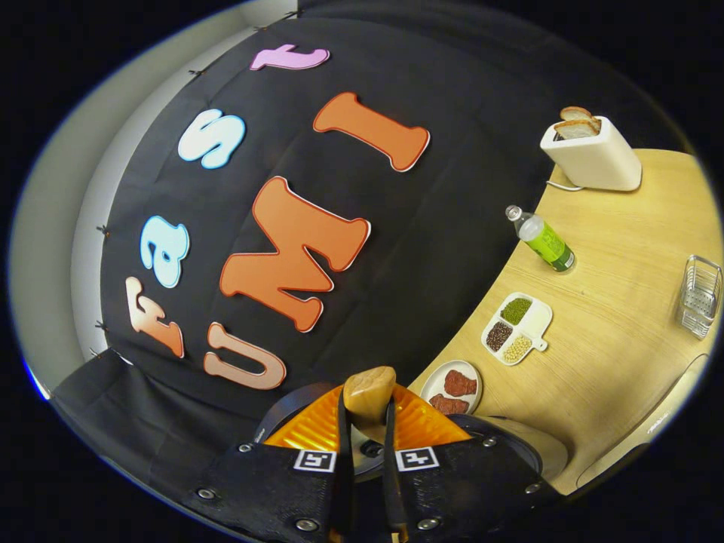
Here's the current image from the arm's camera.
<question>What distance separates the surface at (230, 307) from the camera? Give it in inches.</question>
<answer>24.9 inches</answer>
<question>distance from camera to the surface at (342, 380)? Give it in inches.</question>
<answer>28.8 inches</answer>
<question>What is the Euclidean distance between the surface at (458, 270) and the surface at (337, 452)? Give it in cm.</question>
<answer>63.1 centimeters</answer>
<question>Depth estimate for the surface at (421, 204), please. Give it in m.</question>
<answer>0.573 meters</answer>
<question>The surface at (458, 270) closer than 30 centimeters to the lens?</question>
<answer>No</answer>
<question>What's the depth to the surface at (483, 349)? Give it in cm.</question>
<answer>52.3 centimeters</answer>
